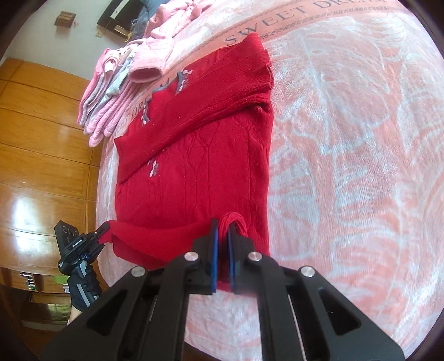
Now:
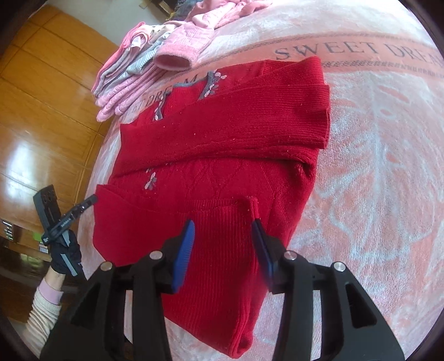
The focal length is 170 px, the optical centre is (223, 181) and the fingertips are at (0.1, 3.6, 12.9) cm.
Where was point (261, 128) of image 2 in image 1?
[225, 94]
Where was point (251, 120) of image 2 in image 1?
[217, 91]
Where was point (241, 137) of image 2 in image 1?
[213, 104]
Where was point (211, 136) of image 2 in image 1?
[192, 113]
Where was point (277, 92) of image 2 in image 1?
[230, 67]
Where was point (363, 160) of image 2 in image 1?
[305, 88]
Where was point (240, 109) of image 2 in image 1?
[208, 87]
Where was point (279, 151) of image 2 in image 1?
[241, 102]
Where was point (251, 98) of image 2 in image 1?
[214, 78]
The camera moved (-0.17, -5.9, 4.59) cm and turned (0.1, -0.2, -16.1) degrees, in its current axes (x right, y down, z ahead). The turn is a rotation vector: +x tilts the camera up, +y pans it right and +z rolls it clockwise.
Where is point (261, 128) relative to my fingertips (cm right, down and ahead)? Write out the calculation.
Match in image 1: (225, 94)
Lens distortion: too large to triangulate
Depth by eye ≈ 16.3 cm
Right of the camera ≈ 3.8 cm
Down from the camera ≈ -5.4 cm
Offset = (right, down, depth) - fingertips = (3.8, -5.4, 16.3) - (0.1, 3.6, 12.9) = (3.7, -9.0, 3.4) cm
Between the fingers? no
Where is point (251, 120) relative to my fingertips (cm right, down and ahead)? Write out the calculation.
Match in image 1: (217, 91)
Lens distortion: too large to triangulate
Depth by eye ≈ 17.6 cm
Right of the camera ≈ 3.1 cm
Down from the camera ≈ -6.7 cm
Offset = (right, down, depth) - fingertips = (3.1, -6.7, 17.6) - (0.1, 3.6, 12.9) = (3.0, -10.3, 4.7) cm
Between the fingers? no
